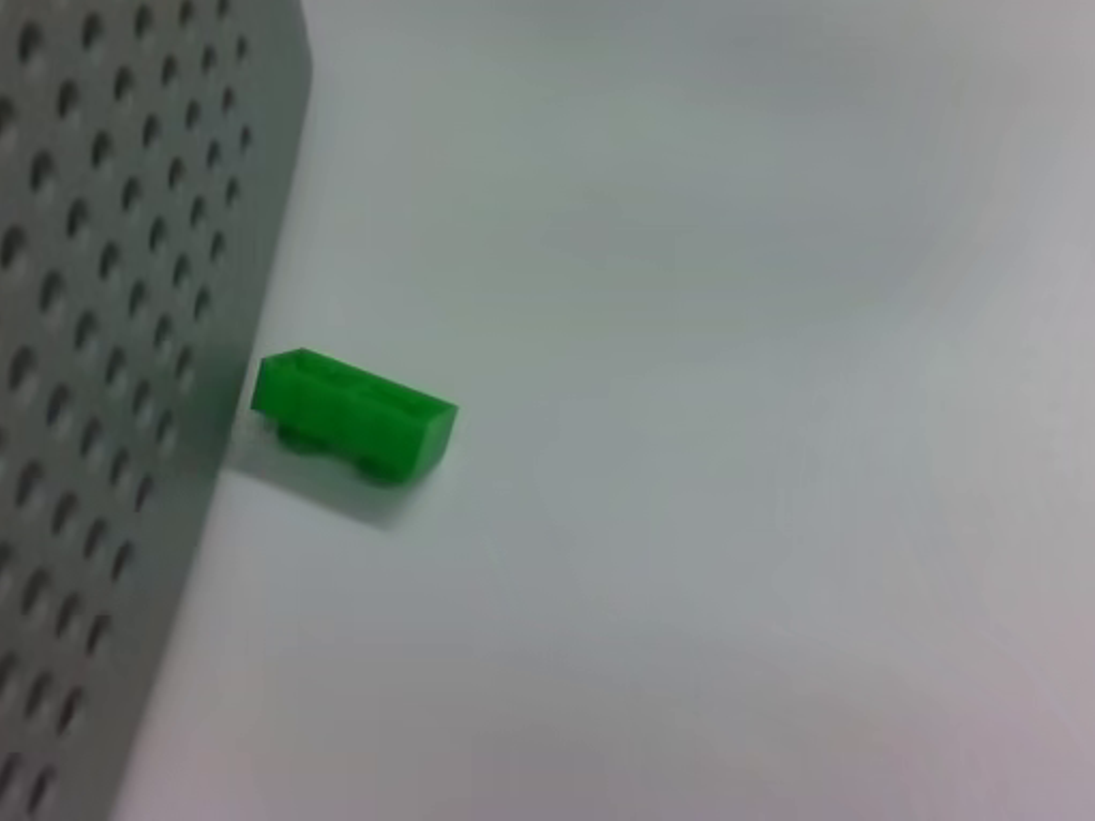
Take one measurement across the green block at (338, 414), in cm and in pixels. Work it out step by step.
Real size ≈ 3.3 cm
Endpoints: (257, 384), (442, 454)
Apparent size = sqrt((442 - 257)^2 + (454 - 384)^2) = 198 px
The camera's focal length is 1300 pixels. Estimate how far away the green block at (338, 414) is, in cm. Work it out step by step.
Depth = focal length * real size / apparent size = 1300 * 3.3 / 198 = 21.7 cm
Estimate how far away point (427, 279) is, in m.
0.243
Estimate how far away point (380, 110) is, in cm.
26.2
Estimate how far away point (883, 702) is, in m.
0.199
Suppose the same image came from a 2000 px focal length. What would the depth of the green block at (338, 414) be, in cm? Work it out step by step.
Depth = focal length * real size / apparent size = 2000 * 3.3 / 198 = 33.3 cm
